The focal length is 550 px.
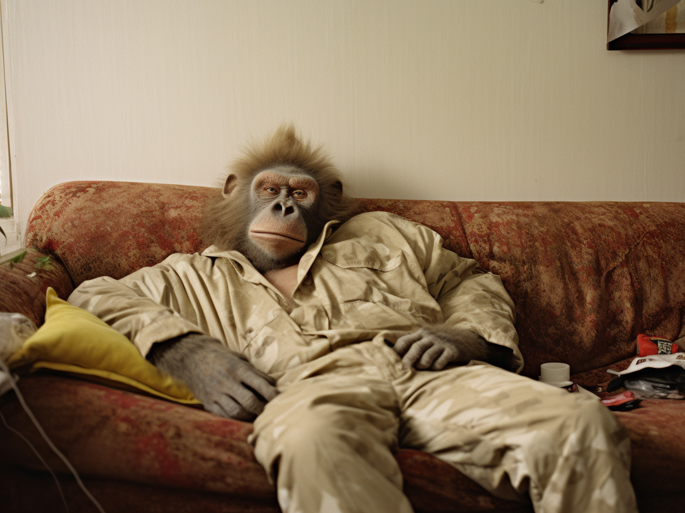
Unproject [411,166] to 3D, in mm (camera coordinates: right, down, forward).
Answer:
(274, -356, 2135)

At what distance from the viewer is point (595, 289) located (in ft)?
5.89

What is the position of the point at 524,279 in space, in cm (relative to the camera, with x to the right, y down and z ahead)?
(62, 8, 181)

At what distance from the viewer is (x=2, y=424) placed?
0.99 metres

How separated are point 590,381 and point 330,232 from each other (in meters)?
0.97

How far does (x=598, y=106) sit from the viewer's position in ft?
6.96

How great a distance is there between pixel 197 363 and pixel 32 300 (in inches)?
20.1

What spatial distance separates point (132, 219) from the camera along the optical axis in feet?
5.90

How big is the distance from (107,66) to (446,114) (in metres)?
1.27

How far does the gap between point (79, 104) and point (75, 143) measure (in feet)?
0.47

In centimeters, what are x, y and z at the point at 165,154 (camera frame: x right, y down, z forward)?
(-66, -38, 212)

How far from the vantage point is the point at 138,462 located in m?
1.00

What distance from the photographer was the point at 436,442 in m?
1.11

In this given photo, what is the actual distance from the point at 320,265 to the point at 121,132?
39.8 inches

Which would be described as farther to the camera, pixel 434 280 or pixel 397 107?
pixel 397 107

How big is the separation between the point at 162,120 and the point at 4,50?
0.60 m

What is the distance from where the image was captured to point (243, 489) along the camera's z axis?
1.02m

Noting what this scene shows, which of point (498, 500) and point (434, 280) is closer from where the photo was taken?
point (498, 500)

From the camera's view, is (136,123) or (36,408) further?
(136,123)

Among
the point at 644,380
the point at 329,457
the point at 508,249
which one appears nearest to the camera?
the point at 329,457

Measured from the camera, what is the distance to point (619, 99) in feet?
6.95

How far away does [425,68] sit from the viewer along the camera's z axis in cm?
209

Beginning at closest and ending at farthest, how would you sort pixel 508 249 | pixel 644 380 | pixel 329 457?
pixel 329 457 → pixel 644 380 → pixel 508 249
